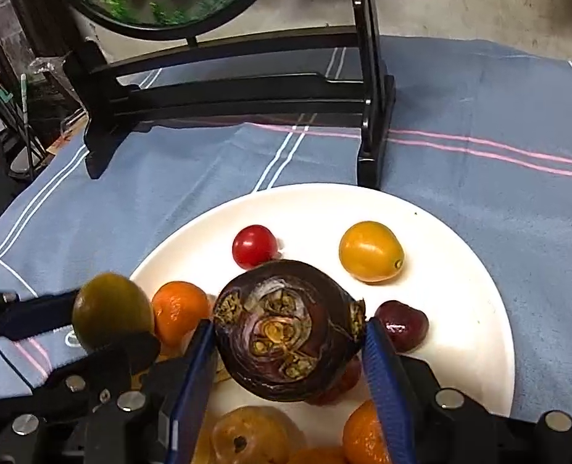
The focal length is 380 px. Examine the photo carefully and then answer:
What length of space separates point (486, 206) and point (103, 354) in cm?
25.7

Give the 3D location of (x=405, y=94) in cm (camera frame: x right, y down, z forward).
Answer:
(12.4, -14.4, 36.4)

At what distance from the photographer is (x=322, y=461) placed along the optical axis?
0.499 feet

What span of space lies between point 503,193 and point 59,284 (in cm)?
39.6

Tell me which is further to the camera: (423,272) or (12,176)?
(12,176)

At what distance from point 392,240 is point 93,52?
0.417 meters

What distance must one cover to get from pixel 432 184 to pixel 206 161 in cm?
21.9

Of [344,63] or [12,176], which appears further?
[12,176]

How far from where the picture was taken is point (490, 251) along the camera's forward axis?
0.229m

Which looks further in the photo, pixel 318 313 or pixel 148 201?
pixel 148 201

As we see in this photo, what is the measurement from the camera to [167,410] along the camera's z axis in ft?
0.241

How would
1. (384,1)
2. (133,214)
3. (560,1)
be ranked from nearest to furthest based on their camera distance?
(133,214)
(560,1)
(384,1)

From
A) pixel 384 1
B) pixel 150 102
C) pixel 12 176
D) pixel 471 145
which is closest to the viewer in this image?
pixel 471 145

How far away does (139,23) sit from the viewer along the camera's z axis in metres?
0.324

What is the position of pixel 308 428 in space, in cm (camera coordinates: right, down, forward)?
(1.2, 11.0, 19.3)

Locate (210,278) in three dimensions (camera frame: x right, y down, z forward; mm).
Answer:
(-55, 34, 273)

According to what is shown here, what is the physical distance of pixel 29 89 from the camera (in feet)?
4.393

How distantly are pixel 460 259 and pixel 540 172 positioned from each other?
12.3 centimetres

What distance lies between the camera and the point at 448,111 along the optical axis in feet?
1.066

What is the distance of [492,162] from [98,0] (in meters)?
0.412

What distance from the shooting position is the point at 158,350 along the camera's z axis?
150 millimetres

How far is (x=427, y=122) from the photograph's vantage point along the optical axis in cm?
32.6

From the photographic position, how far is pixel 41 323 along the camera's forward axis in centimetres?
14.3
